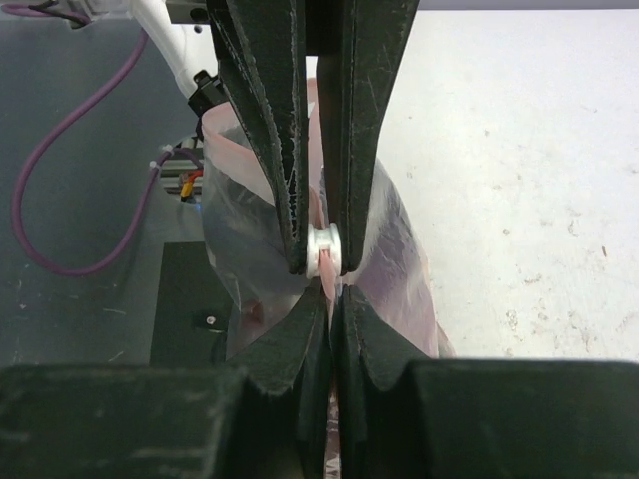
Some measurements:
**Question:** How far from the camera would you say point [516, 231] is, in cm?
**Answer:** The z-distance from the camera to point [516, 231] is 47.5 cm.

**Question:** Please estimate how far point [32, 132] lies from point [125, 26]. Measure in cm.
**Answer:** The distance separating point [32, 132] and point [125, 26] is roughly 20.0 cm.

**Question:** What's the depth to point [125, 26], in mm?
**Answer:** Point [125, 26] sits 621 mm from the camera.

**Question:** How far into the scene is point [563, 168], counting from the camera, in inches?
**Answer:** Point [563, 168] lies at roughly 20.0 in from the camera.

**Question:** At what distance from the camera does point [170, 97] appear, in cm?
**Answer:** In this image, the depth of point [170, 97] is roughly 56.3 cm.

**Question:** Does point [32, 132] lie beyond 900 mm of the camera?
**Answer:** No.

